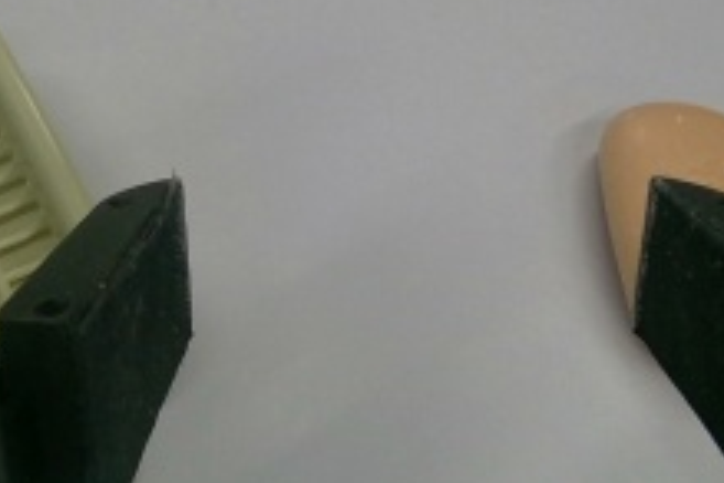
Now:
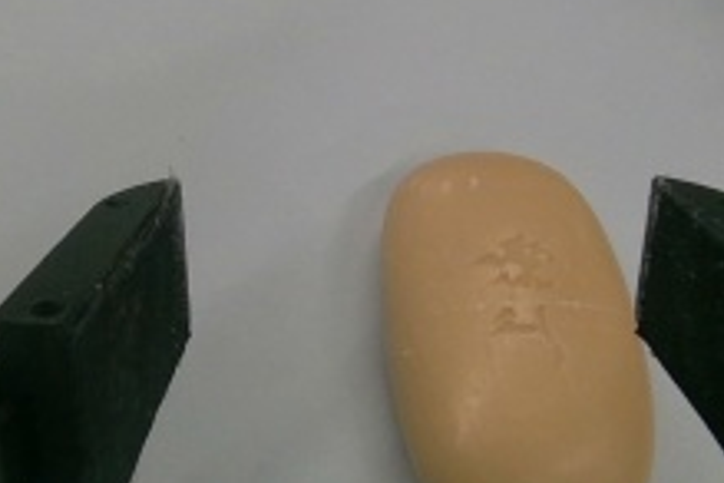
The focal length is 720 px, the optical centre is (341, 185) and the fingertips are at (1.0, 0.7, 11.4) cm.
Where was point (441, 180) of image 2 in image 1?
[651, 117]
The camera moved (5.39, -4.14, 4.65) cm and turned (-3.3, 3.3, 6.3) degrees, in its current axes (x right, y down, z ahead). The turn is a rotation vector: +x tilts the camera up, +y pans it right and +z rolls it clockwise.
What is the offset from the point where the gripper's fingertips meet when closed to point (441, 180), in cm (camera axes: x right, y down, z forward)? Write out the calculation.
Match in image 1: (651, 117)
Lens distortion: small
Corrected for the turn = (651, 117) rotated by (3.3, -3.3, -6.3) degrees = (594, 46)
Parallax in x = 594 - 441 = 153 px
Pixels from centre = 594 - 341 = 253 px
Depth = (focal length × move right - pixels from centre × move ahead) / parallax = (720 × 5.39 - 253 × 4.65) / 153 = (3880.8 - 1176.45) / 153 = 2704.35 / 153 = 17.7 cm
Right of the camera = (x - centre x) × depth / focal length = (441 - 341) × 17.7 / 720 = 2.5 cm
Down from the camera = (y - centre y) × depth / focal length = (180 - 185) × 17.7 / 720 = -0.1 cm
Offset = (right, down, depth) - fingertips = (2.5, -0.1, 17.7) - (1.0, 0.7, 11.4) = (1.5, -0.8, 6.3) cm
Would the fingertips close on that exact spot? no
